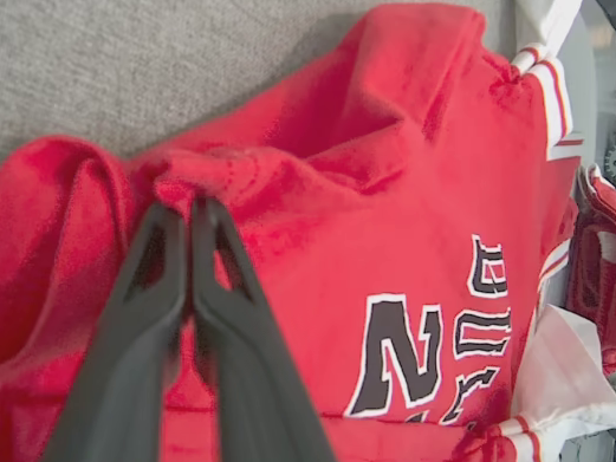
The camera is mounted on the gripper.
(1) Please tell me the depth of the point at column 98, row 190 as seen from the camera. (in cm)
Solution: 10.4 centimeters.
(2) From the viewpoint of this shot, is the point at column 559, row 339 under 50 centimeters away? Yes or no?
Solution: Yes.
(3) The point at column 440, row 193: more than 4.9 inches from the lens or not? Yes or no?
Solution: Yes.
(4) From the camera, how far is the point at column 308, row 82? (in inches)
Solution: 6.2 inches.
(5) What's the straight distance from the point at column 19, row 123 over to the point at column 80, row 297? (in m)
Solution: 0.034 meters.
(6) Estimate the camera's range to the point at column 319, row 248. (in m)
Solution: 0.157 meters.
